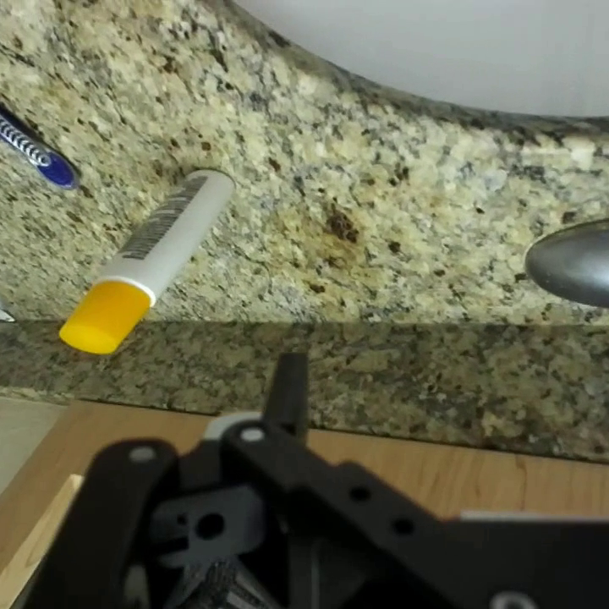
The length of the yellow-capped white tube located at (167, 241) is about 4.6 inches.
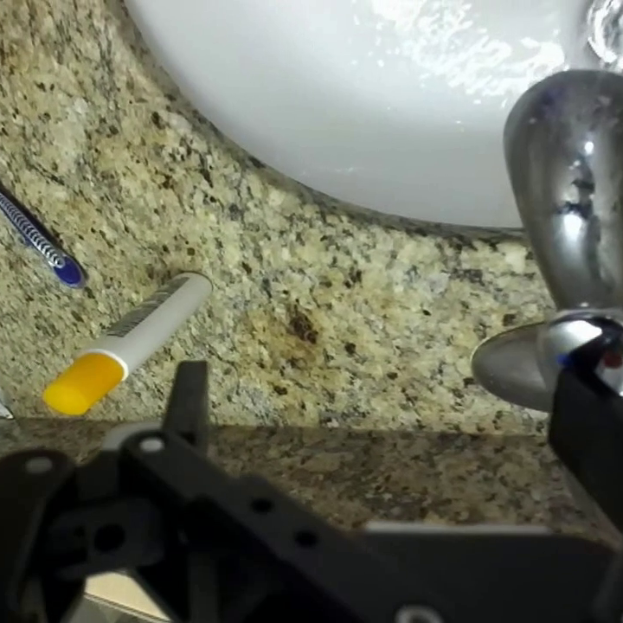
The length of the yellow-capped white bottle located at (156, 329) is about 4.6 inches.
